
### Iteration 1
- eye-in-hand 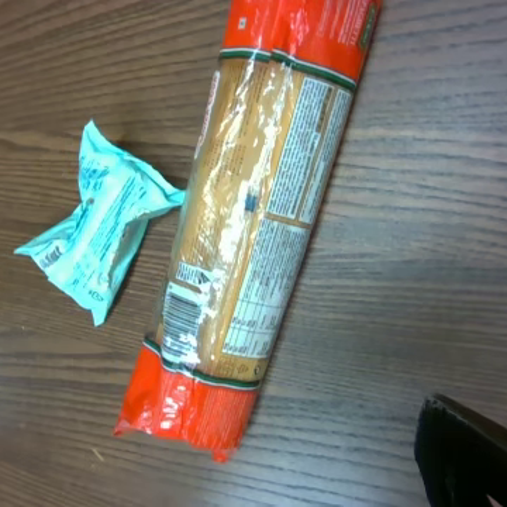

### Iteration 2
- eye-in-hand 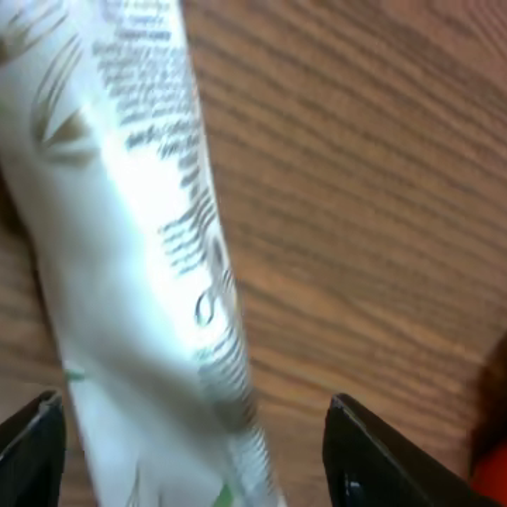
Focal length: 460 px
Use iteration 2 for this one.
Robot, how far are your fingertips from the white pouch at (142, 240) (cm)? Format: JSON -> {"result_cm": 3.9}
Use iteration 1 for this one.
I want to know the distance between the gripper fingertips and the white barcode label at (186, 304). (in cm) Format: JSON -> {"result_cm": 16.9}
